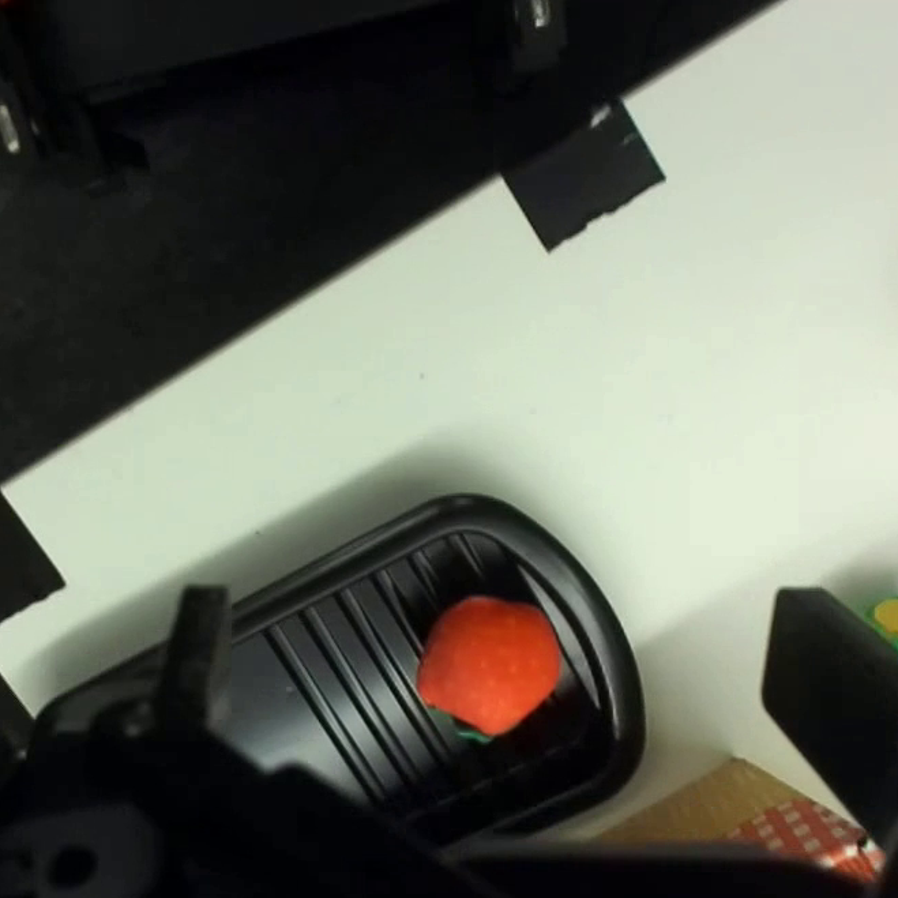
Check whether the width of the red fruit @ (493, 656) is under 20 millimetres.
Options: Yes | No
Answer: No
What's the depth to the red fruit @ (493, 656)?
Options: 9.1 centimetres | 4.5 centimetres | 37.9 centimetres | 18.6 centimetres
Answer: 37.9 centimetres
